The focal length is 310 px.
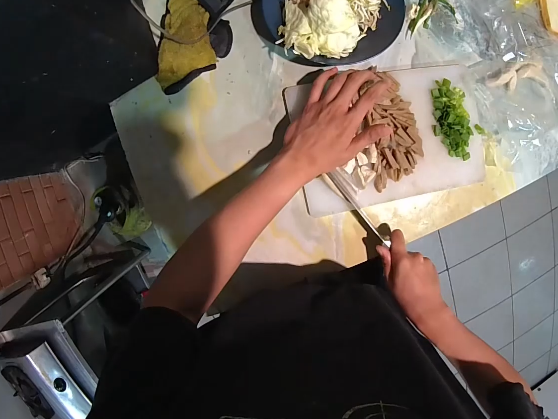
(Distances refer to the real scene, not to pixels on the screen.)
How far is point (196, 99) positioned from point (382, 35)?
28.4 centimetres

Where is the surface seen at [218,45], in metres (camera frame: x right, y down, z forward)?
(-0.092, -0.236, 0.395)

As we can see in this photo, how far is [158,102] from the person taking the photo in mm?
425

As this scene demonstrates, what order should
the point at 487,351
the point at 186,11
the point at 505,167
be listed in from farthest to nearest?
the point at 505,167 → the point at 186,11 → the point at 487,351

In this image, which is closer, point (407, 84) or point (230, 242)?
point (230, 242)

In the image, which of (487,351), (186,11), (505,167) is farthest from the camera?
(505,167)

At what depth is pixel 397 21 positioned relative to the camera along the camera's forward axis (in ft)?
1.128

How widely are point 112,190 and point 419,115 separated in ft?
3.256

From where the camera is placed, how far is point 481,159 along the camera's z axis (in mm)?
404

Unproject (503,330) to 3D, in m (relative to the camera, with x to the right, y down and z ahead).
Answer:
(1.346, 0.758, 1.393)

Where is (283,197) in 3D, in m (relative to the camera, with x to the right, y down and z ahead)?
(0.005, -0.014, 0.370)

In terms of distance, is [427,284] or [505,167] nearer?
[427,284]

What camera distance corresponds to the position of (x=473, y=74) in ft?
1.259

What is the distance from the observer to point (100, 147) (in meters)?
1.192

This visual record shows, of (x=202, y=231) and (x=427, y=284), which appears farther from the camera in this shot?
(x=427, y=284)

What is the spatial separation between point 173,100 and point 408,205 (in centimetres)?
39.1

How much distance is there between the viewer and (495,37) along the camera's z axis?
13.59 inches

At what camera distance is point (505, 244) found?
1.320 meters

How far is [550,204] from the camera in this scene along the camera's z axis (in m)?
1.242

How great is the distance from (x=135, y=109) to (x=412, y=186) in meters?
0.443

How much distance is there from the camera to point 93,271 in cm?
133.6

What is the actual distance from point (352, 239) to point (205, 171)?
9.57 inches

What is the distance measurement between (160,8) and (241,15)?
0.471ft
